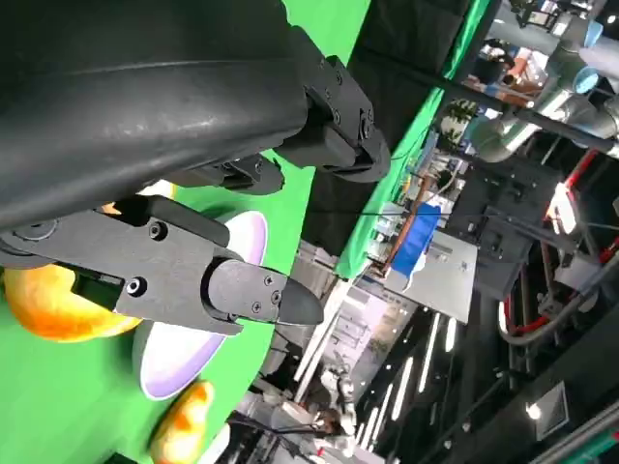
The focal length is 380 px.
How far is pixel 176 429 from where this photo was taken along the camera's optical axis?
1.420ft

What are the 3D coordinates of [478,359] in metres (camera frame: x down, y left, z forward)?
(1.585, -2.052, 4.752)

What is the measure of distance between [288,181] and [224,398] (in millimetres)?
441

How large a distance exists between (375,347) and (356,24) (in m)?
6.601

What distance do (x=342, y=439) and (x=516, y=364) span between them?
9.644ft

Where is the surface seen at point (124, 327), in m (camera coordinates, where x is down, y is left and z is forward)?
(0.050, 0.100, 0.199)

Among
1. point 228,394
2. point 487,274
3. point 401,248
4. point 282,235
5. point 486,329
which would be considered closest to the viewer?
point 282,235

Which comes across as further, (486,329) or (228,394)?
(486,329)

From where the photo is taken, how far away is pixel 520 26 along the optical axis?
51.73 inches

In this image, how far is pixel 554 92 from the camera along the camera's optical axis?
1.353 meters

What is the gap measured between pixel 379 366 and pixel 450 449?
95.32 inches

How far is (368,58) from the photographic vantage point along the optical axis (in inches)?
34.99

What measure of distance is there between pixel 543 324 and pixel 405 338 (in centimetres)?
251.7

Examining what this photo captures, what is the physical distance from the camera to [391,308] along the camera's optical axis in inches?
257.48

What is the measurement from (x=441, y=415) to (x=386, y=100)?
5.000m

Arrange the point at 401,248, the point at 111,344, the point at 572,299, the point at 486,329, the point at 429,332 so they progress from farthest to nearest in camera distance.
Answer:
the point at 429,332, the point at 486,329, the point at 572,299, the point at 401,248, the point at 111,344

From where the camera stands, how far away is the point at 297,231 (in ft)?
2.192

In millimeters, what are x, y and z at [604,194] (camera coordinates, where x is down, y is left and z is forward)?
(-466, -3477, 4510)

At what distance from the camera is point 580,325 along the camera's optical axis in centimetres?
370.1

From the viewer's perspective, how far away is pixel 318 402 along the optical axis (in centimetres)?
270.1

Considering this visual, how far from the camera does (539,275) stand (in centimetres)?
520.4

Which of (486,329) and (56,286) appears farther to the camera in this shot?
(486,329)

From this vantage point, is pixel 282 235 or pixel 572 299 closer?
pixel 282 235
